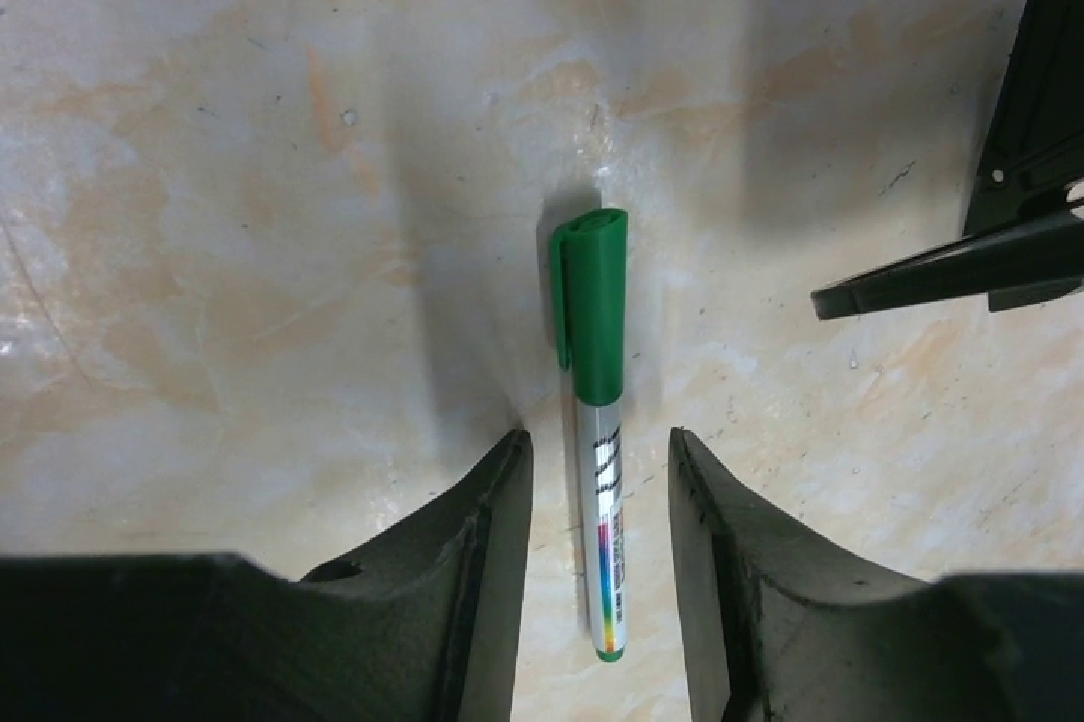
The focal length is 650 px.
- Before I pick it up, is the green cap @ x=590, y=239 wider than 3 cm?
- No.
